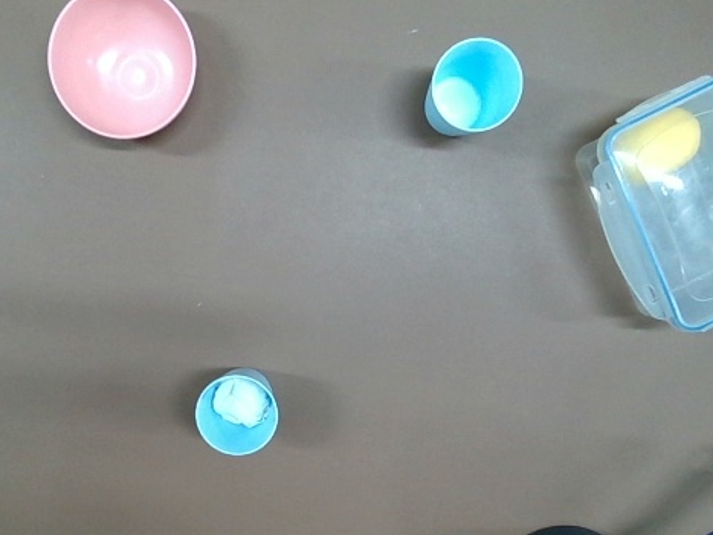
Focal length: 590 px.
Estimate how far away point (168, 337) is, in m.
0.617
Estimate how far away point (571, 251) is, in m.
0.589
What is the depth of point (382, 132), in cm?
57.8
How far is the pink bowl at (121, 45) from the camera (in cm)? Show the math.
Real span ≈ 13.8 cm
Edge pixels: (69, 112), (175, 6)
Apparent span = √((175 - 69)² + (112 - 6)²) = 150 px
Depth = focal length × real span / apparent span = 590 × 13.8 / 150 = 54.3 cm
